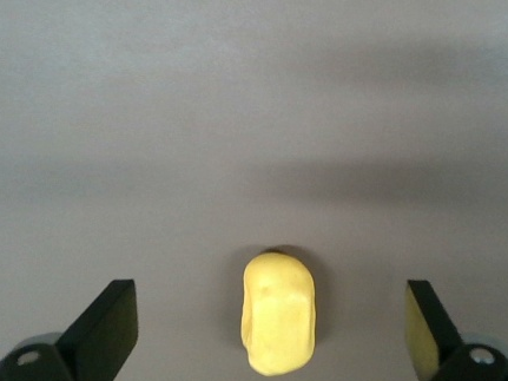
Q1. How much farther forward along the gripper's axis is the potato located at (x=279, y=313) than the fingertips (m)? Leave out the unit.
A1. 0.142

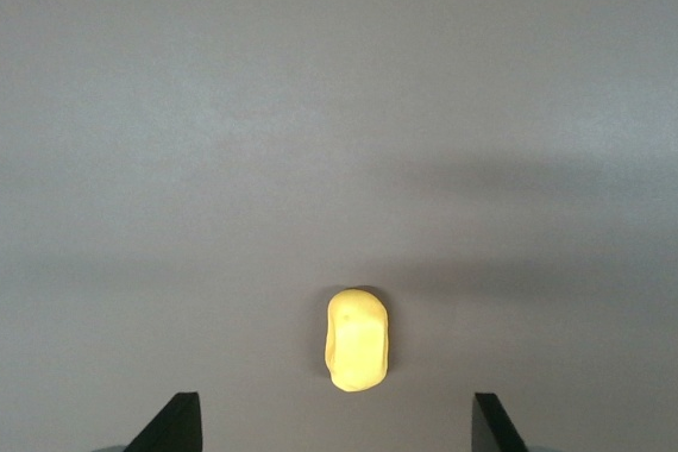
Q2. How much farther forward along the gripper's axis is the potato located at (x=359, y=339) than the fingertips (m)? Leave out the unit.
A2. 0.216

